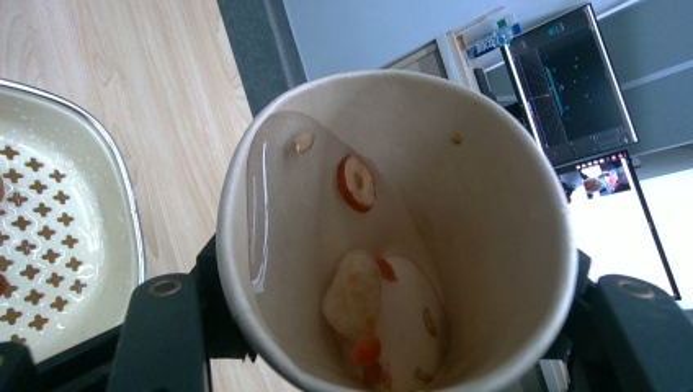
What depth would a depth sensor at the camera report for the big monitor seen at (572, 80)?
(A) 0.921 m
(B) 1.484 m
(C) 0.572 m

B

need distance the big monitor seen at (572, 80) to pixel (95, 276)
(A) 1.773 m
(B) 3.009 m

A

Measure the straight-line distance from pixel (30, 35) to pixel (489, 201).
(A) 0.390 m
(B) 0.255 m

A

how far away is pixel (569, 240) from the camera in this shot
(A) 0.029 m
(B) 0.119 m
(C) 0.074 m
(D) 0.046 m

C

How far back from pixel (154, 240) is pixel (350, 46) along the optical axis?
(A) 0.487 m
(B) 0.758 m
(C) 1.180 m

C

